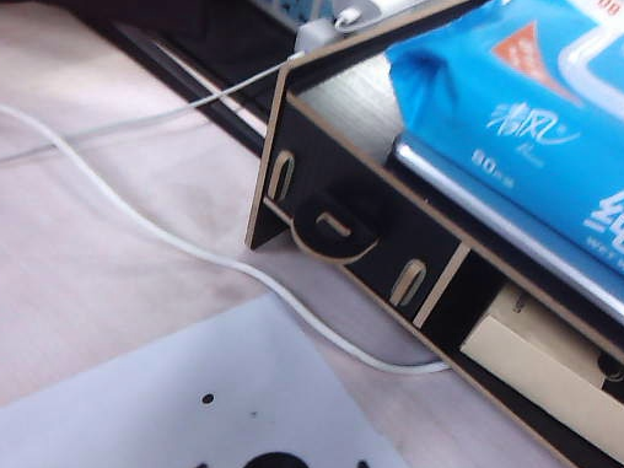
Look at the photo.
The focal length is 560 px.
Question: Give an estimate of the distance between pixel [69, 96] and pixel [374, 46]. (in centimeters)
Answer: Looks like 21.5 cm.

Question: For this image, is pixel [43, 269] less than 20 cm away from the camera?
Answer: No

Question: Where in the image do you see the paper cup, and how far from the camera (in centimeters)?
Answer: I can't tell, because I don't see any paper cup.

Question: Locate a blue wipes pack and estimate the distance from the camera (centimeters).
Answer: [604, 145], 18.2 cm

